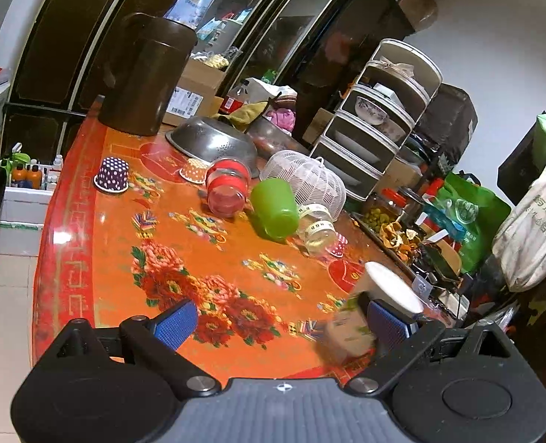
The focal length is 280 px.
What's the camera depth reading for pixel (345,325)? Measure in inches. approx. 9.0 in
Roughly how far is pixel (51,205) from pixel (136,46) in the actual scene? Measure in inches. approx. 15.4 in
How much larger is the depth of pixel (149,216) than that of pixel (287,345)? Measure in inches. approx. 2.4 in
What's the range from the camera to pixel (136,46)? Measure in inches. approx. 16.6 in
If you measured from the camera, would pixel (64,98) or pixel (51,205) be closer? pixel (51,205)
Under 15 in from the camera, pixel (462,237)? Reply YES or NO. NO
